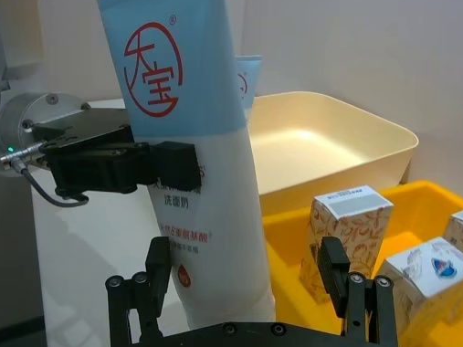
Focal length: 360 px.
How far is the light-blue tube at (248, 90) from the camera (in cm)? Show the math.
True size ≈ 8.2 cm
Endpoints: (248, 56), (248, 120)
Size in the image = 120 - 56 = 64 px
Depth = focal length * true size / size in the image = 360 * 8.2 / 64 = 46.1 cm
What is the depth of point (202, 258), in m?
0.162
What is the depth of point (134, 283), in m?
0.146
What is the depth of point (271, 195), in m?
0.363
